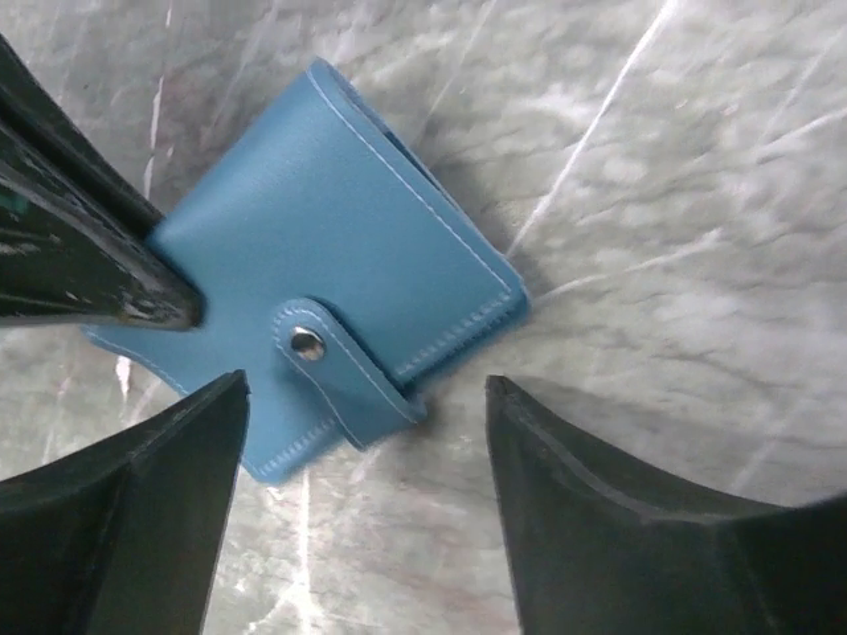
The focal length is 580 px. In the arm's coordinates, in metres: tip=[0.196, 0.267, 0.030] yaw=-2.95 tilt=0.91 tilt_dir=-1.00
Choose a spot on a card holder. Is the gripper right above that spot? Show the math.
Card holder: at (352, 278)
Where the gripper would land: (362, 386)
Offset right in the image ≈ 0.002 m
Offset up in the image ≈ 0.028 m
Image right, in the arm's axes = (cos(yaw), sin(yaw)) = (cos(-2.95), sin(-2.95)) = (-0.982, -0.190)
Image up, in the arm's axes = (-sin(yaw), cos(yaw)) = (0.190, -0.982)
Move = offset right × image right + offset up × image up = 0.002 × (-0.982, -0.190) + 0.028 × (0.190, -0.982) = (0.003, -0.028) m
Goal = tip + move = (0.196, 0.267) + (0.003, -0.028) = (0.199, 0.239) m
Distance to move = √(0.003² + (-0.028)²) = 0.028 m
Lined up (within 0.02 m)? 0.028 ≥ 0.02, so no
